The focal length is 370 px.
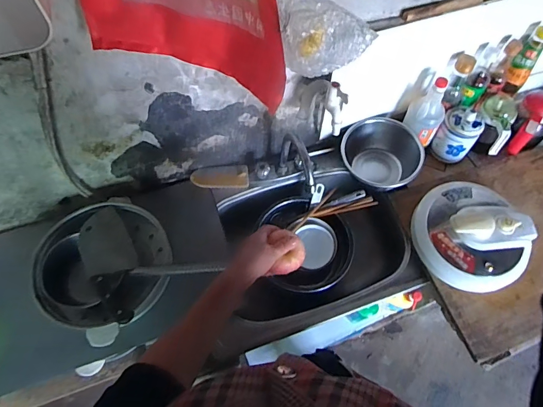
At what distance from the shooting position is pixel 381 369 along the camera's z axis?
134.9 cm

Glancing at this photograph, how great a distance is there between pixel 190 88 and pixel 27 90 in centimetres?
25.1

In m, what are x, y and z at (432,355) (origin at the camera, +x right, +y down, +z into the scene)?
(0.605, 0.569, 1.364)

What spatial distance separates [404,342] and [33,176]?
128.3cm

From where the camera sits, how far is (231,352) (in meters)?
0.74

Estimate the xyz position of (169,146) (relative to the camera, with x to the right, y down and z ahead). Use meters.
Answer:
(-0.216, -0.122, 0.818)

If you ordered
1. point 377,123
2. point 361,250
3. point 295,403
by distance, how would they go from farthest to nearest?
1. point 361,250
2. point 377,123
3. point 295,403

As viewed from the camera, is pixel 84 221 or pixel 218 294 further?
pixel 84 221

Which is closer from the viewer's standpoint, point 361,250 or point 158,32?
point 158,32

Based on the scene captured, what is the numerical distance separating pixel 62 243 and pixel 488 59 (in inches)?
39.83

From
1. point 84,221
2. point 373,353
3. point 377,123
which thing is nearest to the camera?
point 84,221

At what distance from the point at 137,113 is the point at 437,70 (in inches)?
26.55

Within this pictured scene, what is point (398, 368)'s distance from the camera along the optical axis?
134.6 cm

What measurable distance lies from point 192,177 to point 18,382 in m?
0.59

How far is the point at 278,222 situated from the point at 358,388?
60.5 centimetres

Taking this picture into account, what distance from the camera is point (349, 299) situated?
2.678 feet

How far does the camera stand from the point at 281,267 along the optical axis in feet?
2.07

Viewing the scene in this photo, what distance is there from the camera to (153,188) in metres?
0.92

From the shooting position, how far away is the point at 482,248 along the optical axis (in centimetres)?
77.1

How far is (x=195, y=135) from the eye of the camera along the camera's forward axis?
2.677 ft

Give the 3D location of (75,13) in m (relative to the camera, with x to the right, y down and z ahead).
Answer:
(-0.265, -0.257, 0.528)

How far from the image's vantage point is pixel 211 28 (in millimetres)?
478

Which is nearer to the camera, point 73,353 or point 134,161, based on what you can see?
point 134,161
